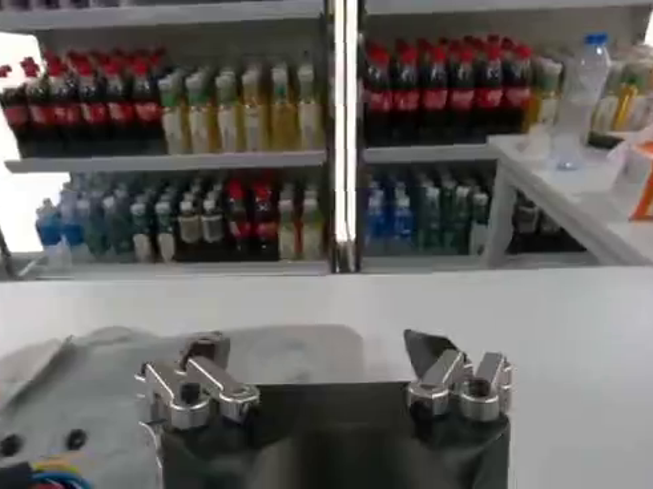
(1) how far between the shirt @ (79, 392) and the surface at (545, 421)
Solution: It's about 13.1 inches.
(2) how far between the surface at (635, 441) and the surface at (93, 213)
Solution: It's about 51.5 inches.
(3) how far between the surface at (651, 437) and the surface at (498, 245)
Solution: It's about 32.9 inches.
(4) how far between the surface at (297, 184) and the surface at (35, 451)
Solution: It's about 46.2 inches.
